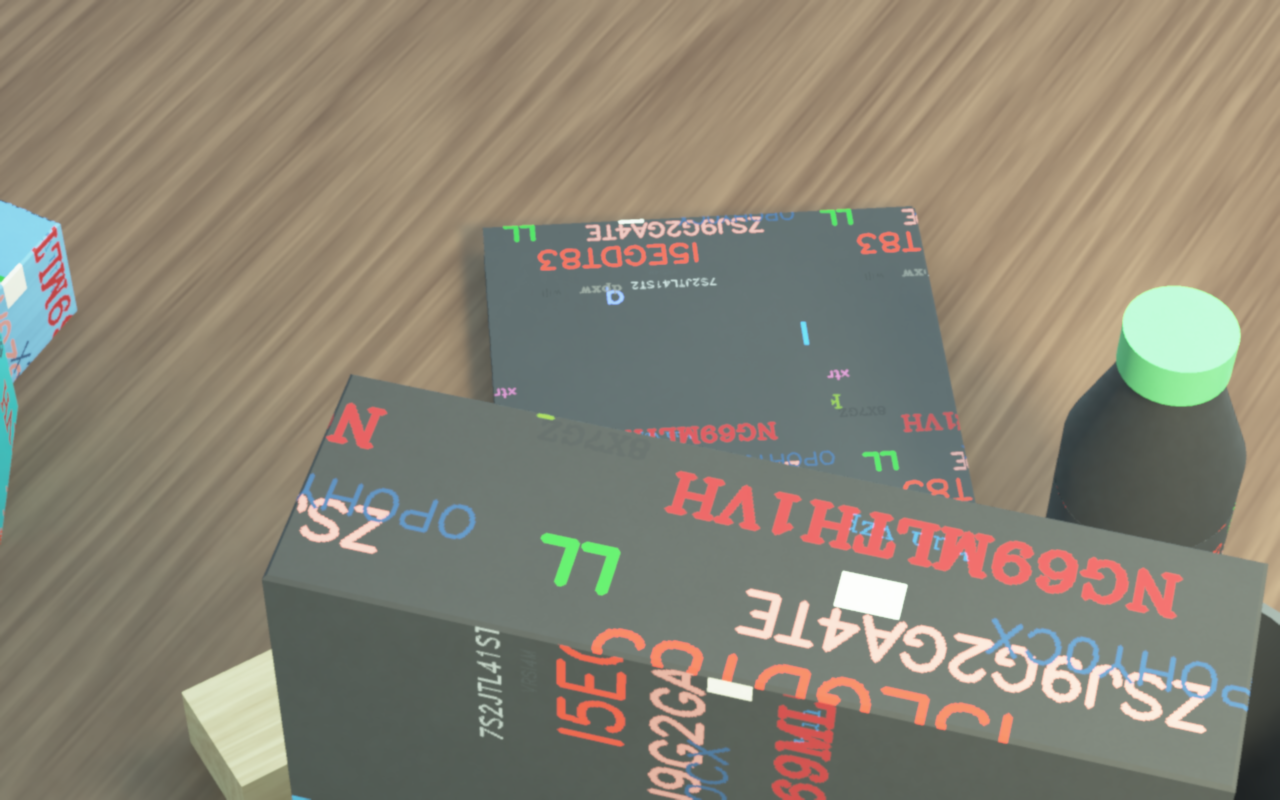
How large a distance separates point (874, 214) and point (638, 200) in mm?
82

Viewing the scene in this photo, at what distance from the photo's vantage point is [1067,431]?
78.0 centimetres

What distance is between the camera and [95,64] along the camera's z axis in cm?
102.8

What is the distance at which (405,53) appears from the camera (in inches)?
40.70

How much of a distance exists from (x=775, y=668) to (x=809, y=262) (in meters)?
0.447

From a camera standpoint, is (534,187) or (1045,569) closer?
(1045,569)

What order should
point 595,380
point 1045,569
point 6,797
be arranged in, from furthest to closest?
point 595,380 → point 6,797 → point 1045,569

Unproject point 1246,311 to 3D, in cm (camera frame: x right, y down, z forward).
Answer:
(20.1, -2.9, 95.8)

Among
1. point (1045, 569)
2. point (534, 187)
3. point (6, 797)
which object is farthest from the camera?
point (534, 187)

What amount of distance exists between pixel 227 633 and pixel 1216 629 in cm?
41.4

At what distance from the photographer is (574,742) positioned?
1.770 feet

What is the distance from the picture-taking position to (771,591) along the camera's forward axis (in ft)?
1.722

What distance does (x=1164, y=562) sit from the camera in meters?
0.530

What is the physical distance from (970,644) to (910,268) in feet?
1.445

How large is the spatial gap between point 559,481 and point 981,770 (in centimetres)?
9.5

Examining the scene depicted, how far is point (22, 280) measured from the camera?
0.910 metres

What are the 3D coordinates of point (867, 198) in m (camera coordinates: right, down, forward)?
(0.078, -0.069, 0.990)

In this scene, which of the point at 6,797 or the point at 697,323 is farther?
the point at 697,323

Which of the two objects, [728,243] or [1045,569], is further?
[728,243]

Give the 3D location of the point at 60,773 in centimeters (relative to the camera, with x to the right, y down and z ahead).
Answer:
(-16.7, 10.7, 83.3)

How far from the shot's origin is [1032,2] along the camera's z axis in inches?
41.60

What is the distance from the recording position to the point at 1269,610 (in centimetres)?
77.2

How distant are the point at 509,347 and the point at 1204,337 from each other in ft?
0.851
